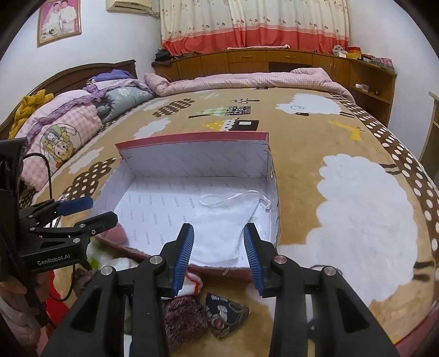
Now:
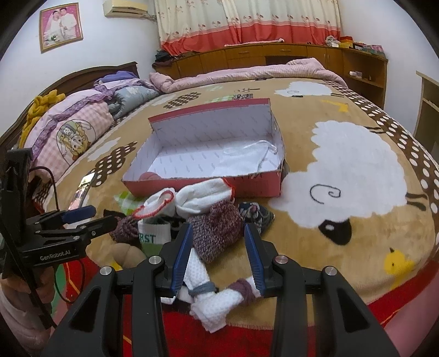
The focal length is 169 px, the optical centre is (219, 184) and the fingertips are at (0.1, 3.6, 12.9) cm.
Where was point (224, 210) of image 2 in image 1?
[182, 313]
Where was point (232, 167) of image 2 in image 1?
[209, 227]
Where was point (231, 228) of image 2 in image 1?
[191, 332]
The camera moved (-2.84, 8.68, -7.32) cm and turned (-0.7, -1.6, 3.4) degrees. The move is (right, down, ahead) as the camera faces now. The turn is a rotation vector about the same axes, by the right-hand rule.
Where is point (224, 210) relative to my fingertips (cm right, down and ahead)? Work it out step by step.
Match in image 1: (182, 313)
Lens distortion: too large to triangulate
Depth by eye ~ 19.2 cm
Right of the camera = (x - centre x) * depth / focal length = (224 - 219) * 19.2 / 169 = 0.6 cm
Down from the camera = (y - centre y) * depth / focal length = (210 - 184) * 19.2 / 169 = 3.0 cm
Offset = (right, down, depth) - fingertips = (0.6, 3.0, 19.2) - (0.1, 3.6, 12.9) = (0.5, -0.6, 6.3) cm
If I closed now, would that point be between the fingertips? no
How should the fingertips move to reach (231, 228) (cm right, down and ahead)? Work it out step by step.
Match in image 1: (191, 332)
Lens distortion: too large to triangulate
Depth by eye ~ 18.4 cm
Right of the camera = (x - centre x) * depth / focal length = (231 - 219) * 18.4 / 169 = 1.3 cm
Down from the camera = (y - centre y) * depth / focal length = (228 - 184) * 18.4 / 169 = 4.8 cm
Offset = (right, down, depth) - fingertips = (1.3, 4.8, 18.4) - (0.1, 3.6, 12.9) = (1.2, 1.2, 5.5) cm
If I closed now, would that point be between the fingertips? no
